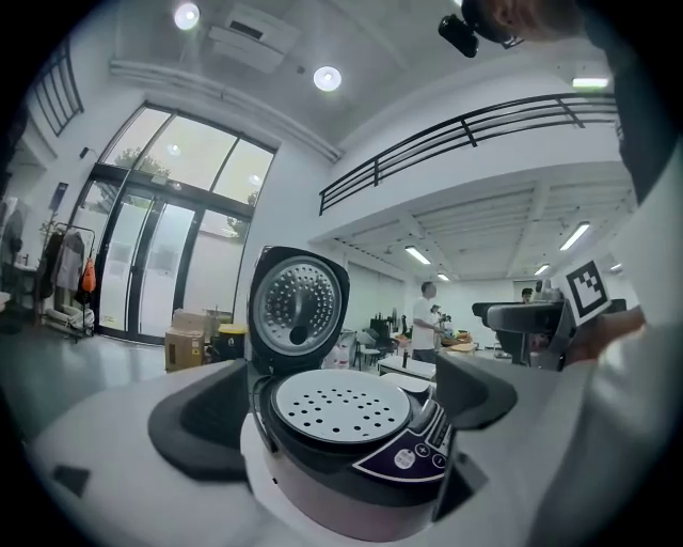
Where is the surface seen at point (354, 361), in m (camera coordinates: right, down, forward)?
(0.216, 1.895, 3.379)

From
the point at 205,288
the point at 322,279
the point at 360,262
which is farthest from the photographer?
the point at 360,262

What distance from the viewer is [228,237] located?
253.7cm

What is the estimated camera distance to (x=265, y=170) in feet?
9.67

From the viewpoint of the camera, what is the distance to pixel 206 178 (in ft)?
7.07

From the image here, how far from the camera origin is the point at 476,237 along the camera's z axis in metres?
2.69

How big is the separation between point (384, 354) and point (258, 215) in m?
4.18

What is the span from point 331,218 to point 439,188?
74.98 inches

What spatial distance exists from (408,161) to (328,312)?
272.9 cm

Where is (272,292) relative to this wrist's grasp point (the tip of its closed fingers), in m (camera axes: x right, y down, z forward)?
(-0.157, -0.023, 0.205)

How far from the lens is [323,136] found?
3.24 metres

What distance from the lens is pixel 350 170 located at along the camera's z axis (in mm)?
3131

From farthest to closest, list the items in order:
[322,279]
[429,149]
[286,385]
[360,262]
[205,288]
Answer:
[360,262] → [205,288] → [429,149] → [322,279] → [286,385]

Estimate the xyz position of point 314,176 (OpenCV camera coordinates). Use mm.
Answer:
(-746, -2429, 3491)

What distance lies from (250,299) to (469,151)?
7.691 feet

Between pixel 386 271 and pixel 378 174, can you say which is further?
pixel 386 271

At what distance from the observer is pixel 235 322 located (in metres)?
2.45

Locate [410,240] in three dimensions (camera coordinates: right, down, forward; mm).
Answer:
(1419, -795, 3332)

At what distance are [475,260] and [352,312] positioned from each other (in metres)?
3.69

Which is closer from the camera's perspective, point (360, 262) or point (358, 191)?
point (358, 191)

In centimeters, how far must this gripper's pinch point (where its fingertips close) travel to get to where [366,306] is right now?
460.6

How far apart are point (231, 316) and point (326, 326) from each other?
115.46 inches

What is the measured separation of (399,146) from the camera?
84.70 inches

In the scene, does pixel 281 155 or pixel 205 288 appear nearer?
pixel 205 288

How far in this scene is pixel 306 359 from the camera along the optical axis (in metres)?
0.36

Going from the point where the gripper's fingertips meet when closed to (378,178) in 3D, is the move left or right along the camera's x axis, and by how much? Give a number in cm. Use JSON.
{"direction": "right", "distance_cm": 53.0}

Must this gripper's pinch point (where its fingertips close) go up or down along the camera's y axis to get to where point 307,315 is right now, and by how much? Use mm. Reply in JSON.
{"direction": "down", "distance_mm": 40}
